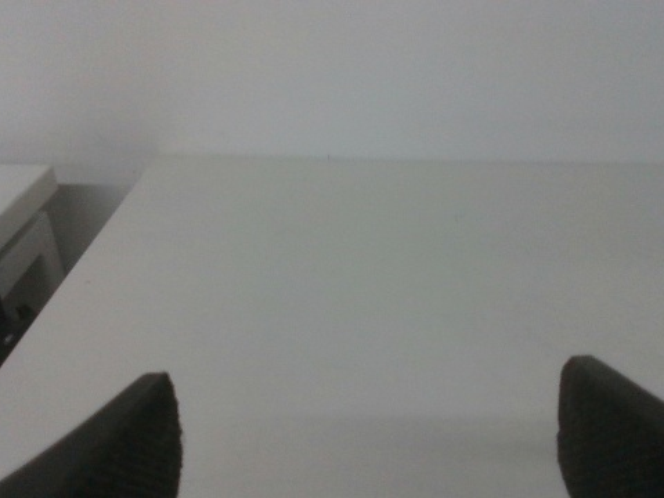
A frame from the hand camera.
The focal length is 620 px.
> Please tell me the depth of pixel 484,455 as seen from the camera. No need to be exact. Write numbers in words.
thirty centimetres
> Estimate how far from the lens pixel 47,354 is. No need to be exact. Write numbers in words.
thirty-seven centimetres
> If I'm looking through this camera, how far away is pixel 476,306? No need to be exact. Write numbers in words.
forty centimetres
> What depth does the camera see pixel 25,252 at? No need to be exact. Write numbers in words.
fifty-eight centimetres
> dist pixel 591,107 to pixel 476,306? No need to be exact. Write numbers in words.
thirty centimetres
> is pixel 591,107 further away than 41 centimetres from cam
yes
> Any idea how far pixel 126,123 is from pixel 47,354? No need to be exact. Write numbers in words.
thirty-two centimetres
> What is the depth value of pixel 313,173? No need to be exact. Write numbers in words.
sixty centimetres
